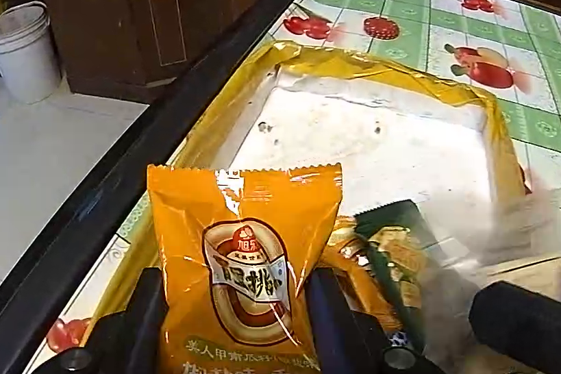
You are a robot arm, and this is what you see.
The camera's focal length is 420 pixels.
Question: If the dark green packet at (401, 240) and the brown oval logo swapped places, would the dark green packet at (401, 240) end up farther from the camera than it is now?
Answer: No

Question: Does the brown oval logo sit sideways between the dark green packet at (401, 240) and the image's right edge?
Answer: No

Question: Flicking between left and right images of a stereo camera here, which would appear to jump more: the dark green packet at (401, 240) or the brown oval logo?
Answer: The brown oval logo

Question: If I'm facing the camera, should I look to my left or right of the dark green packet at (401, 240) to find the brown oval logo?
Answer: Right

